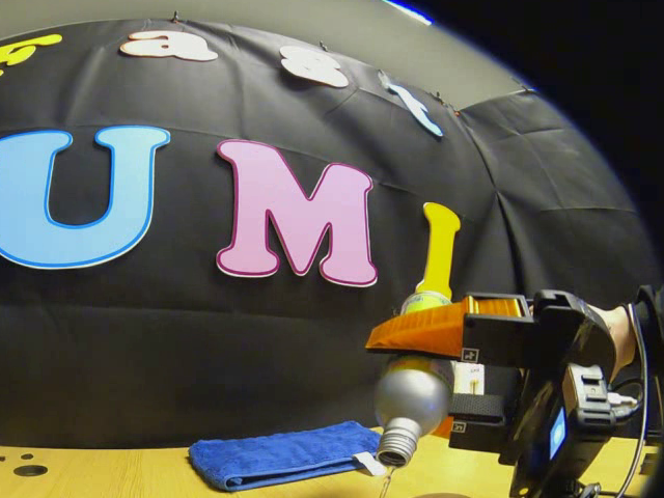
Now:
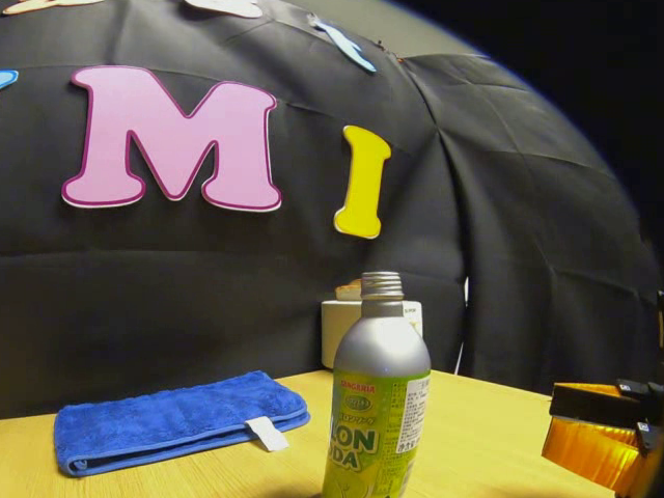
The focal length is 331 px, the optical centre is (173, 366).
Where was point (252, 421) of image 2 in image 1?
[358, 455]
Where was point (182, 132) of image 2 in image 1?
[305, 213]
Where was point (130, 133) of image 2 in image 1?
[267, 212]
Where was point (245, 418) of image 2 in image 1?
[352, 453]
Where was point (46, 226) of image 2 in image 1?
[201, 287]
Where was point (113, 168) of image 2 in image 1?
[256, 243]
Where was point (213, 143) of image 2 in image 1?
[328, 225]
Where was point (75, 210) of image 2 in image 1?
[226, 276]
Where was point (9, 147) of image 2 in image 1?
[172, 213]
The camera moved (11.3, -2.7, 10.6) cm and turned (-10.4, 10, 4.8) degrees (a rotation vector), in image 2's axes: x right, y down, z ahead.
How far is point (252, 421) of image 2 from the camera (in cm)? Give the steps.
In image 1: (358, 455)
Lens distortion: too large to triangulate
Depth ~ 39.2 cm
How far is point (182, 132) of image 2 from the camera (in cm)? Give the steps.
In image 1: (305, 213)
Lens distortion: too large to triangulate
Depth ~ 37.9 cm
